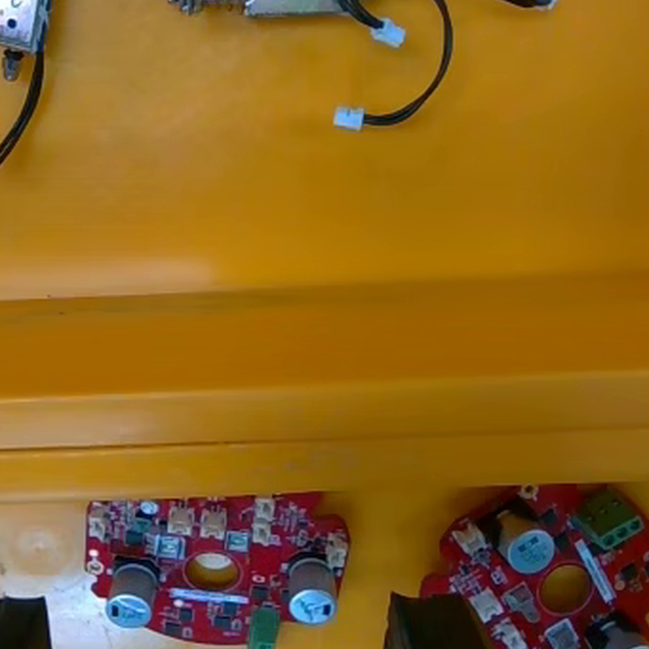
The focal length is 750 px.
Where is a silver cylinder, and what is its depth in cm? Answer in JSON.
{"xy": [313, 592], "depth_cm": 24.4}
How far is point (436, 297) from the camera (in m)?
0.232
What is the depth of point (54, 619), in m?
0.283
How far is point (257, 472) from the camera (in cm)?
19.0
